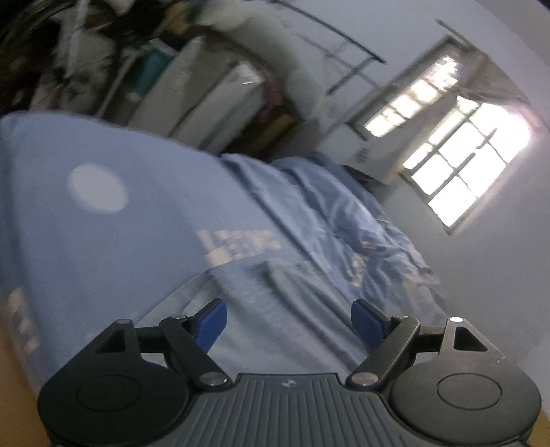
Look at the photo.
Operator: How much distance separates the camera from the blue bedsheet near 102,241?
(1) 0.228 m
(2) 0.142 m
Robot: 1
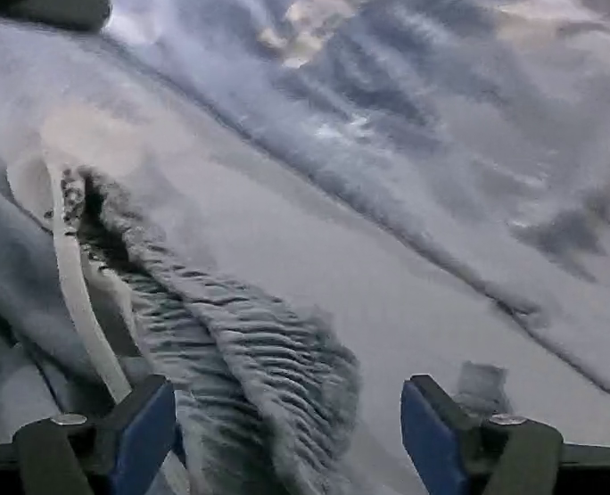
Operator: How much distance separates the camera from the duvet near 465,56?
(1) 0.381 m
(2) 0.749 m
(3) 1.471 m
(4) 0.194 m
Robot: 2
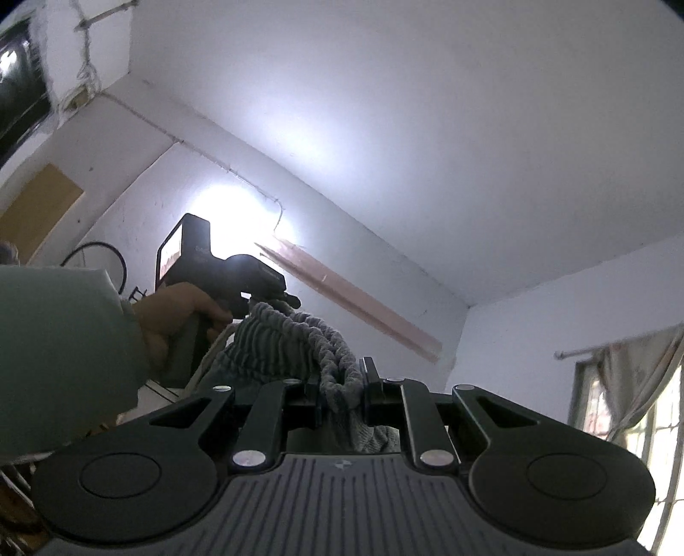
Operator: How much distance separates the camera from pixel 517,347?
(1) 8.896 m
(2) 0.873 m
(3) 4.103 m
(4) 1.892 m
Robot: 4
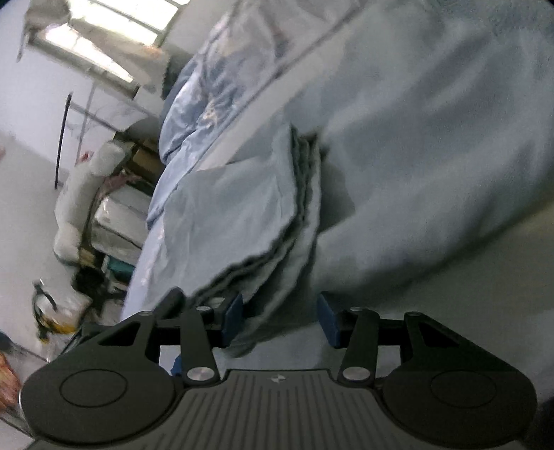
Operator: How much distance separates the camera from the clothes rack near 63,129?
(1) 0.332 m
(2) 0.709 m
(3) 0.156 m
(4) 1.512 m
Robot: 4
